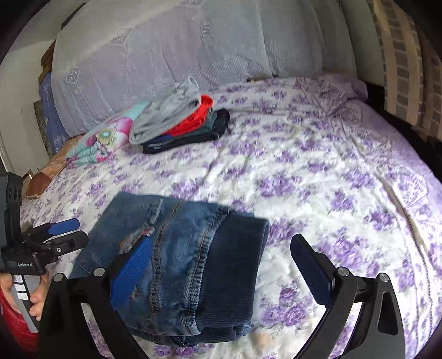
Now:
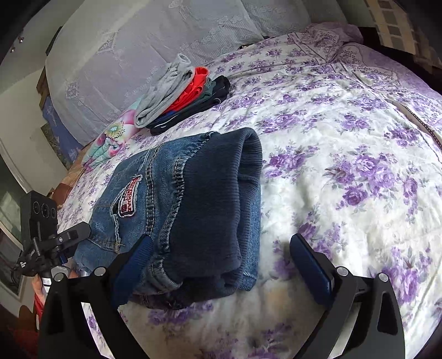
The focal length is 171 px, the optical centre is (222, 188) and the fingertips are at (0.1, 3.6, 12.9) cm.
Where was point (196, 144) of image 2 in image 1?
[216, 217]
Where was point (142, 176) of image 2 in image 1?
[154, 229]
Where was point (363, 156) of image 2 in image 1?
[342, 239]
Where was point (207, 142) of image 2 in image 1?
[227, 219]
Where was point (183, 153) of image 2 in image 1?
[206, 225]
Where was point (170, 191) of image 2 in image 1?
[189, 253]
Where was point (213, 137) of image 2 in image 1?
[233, 216]
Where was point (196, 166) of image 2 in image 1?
[219, 242]
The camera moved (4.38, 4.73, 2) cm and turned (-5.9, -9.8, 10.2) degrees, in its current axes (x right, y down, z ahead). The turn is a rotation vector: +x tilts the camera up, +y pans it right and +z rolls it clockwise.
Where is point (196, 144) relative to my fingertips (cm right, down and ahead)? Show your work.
In image 1: (216, 217)
Lens distortion: small
With the camera's turn undone = (216, 217) rotated by (5.9, 9.8, -10.2) degrees = (249, 197)
Shift in x = 249 - 196 = 53 px
Pixels from centre = 249 - 222 = 27 px
Depth = (focal length * move right - pixels from centre * move ahead) / shift = (171 * 4.38 - 27 * 2) / 53 = (748.98 - 54) / 53 = 694.98 / 53 = 13.1 cm
Right of the camera = (x - centre x) * depth / focal length = (196 - 222) * 13.1 / 171 = -2.0 cm
Down from the camera = (y - centre y) * depth / focal length = (144 - 188) * 13.1 / 171 = -3.4 cm
Offset = (right, down, depth) - fingertips = (-2.0, -3.4, 13.1) - (0.1, 3.6, 12.9) = (-2.1, -7.0, 0.2) cm
Would closing now pinch that exact spot? no
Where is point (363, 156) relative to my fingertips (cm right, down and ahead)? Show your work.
In image 1: (342, 239)
Lens distortion: too large to triangulate
Depth: about 12.0 cm
Right of the camera: about 13.7 cm
Down from the camera: about -3.0 cm
Offset = (right, down, depth) - fingertips = (13.7, -3.0, 12.0) - (0.1, 3.6, 12.9) = (13.6, -6.6, -0.9) cm
Would closing now pinch that exact spot? no
